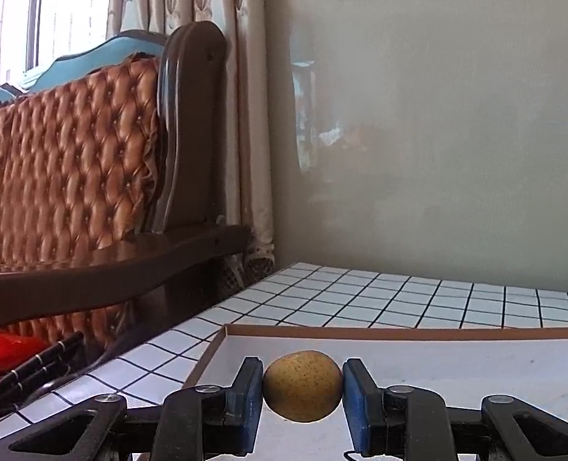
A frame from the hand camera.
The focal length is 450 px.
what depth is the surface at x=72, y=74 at 81 cm
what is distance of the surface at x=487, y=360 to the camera 34 cm
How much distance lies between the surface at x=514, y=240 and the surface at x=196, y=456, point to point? 64 cm
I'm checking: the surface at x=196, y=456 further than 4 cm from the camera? yep
